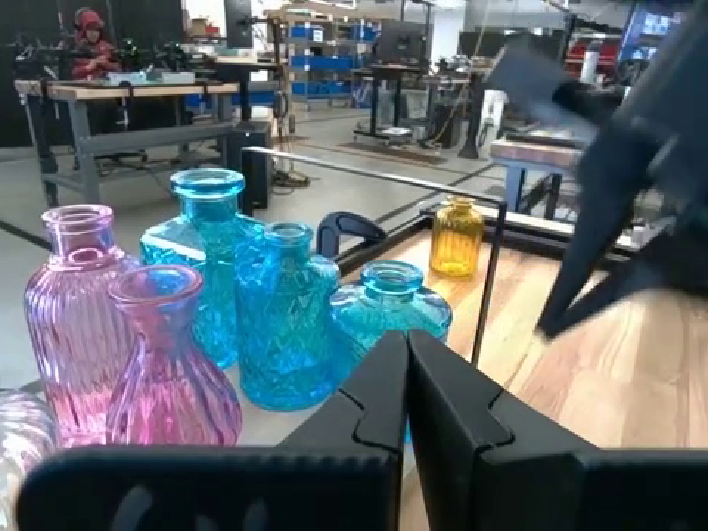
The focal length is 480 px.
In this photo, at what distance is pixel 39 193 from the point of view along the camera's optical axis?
12.629 feet

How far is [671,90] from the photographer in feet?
0.53

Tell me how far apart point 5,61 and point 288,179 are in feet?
8.21

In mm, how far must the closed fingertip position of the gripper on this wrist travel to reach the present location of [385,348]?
18

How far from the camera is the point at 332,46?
5578 mm

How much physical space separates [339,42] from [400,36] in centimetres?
73.5

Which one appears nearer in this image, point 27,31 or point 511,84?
point 511,84

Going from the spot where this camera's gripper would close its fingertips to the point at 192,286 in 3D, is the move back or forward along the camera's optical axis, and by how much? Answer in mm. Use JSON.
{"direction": "forward", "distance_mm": 94}

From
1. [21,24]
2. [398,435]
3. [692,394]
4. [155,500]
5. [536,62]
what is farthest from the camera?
[21,24]

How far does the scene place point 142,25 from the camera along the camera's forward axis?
398.1 centimetres

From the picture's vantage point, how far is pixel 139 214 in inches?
136.04

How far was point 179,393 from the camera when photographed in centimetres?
20.9

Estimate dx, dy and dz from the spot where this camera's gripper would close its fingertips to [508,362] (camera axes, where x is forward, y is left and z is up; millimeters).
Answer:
(325, -128, -69)

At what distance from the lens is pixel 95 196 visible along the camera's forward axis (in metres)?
3.44

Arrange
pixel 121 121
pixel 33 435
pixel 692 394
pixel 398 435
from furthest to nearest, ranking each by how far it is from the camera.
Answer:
1. pixel 121 121
2. pixel 692 394
3. pixel 33 435
4. pixel 398 435

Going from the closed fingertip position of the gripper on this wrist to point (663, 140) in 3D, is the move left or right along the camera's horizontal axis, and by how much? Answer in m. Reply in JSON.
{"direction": "right", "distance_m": 0.101}

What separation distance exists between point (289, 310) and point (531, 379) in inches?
9.82

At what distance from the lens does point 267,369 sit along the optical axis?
27.9cm

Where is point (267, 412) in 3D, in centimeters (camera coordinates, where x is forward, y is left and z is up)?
(29.0, 5.2, -8.9)

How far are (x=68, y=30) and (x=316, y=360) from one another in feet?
15.38

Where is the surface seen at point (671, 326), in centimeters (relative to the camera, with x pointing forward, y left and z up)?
(50.1, -34.2, -6.6)

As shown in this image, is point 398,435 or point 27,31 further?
point 27,31

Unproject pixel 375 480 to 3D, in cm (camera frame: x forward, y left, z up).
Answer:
(3.5, -0.2, -1.6)

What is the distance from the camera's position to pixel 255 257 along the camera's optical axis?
10.75 inches

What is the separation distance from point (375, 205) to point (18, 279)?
7.907 ft

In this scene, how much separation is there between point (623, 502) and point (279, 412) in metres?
0.27

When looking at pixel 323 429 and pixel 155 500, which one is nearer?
pixel 155 500
